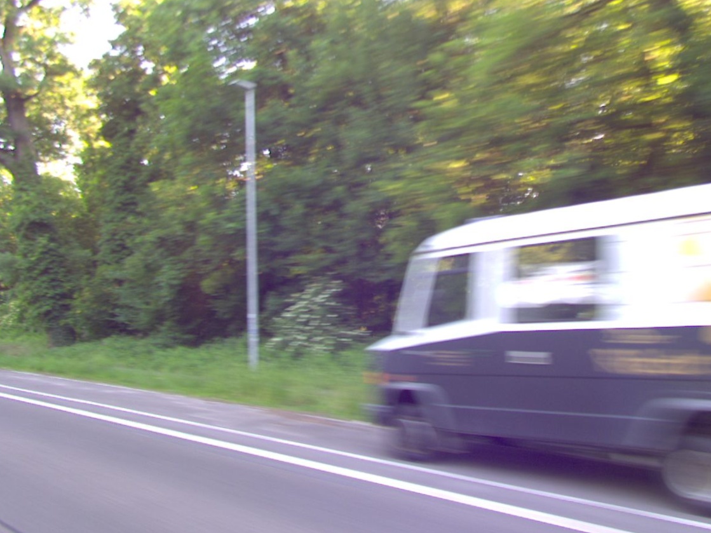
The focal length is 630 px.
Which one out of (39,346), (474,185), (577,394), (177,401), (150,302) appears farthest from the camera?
(39,346)

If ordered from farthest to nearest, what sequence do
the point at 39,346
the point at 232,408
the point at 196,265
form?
the point at 39,346 > the point at 196,265 > the point at 232,408

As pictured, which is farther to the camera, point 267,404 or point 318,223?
point 318,223

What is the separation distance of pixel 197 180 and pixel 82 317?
10.5 m

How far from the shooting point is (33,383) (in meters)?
17.6

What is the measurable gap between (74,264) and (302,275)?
15824 mm

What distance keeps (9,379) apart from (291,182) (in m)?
9.94

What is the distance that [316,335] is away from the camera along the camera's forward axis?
19.2 metres

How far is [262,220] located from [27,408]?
38.0 ft

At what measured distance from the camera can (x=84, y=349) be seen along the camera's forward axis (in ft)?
94.5

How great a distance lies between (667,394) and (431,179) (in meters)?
9.38

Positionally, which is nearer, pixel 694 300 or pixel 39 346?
pixel 694 300

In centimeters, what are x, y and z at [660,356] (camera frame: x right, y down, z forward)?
(255, 73, 510)

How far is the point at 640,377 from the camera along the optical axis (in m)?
5.16

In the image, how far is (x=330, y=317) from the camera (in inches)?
756

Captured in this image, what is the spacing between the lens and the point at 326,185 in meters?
20.9

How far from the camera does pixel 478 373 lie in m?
6.32

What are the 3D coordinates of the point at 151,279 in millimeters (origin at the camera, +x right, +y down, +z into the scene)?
(-8278, 546, 26602)

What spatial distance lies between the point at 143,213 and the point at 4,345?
513 inches

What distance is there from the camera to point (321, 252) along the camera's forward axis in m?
20.0

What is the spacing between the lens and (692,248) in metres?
5.07

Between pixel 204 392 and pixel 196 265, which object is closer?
pixel 204 392

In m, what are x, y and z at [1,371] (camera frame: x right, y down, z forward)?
(-11.99, 3.50, 22.36)
